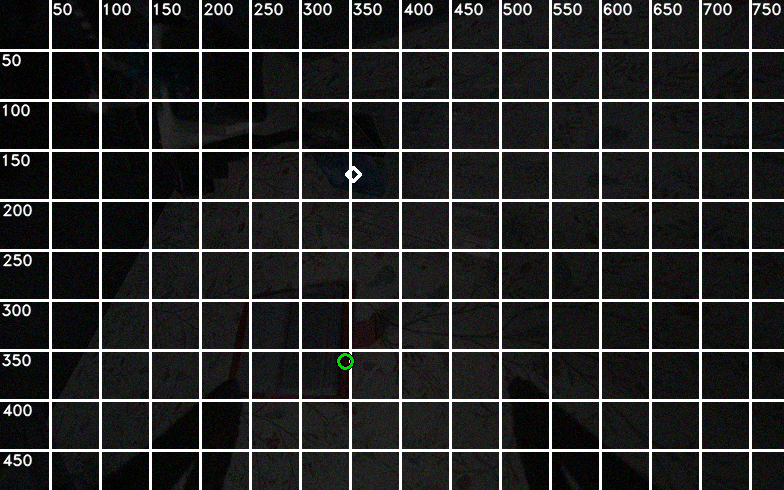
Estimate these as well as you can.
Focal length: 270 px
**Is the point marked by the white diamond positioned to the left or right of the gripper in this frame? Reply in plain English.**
Left, no doubt.

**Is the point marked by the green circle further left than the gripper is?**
yes

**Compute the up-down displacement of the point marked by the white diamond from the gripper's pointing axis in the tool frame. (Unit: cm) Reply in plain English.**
Offset is 2.1 centimetres up.

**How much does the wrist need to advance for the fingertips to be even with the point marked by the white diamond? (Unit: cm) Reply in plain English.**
20.7 centimetres along the approach axis.

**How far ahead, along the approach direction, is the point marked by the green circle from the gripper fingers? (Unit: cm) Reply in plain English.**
11.9 centimetres ahead.

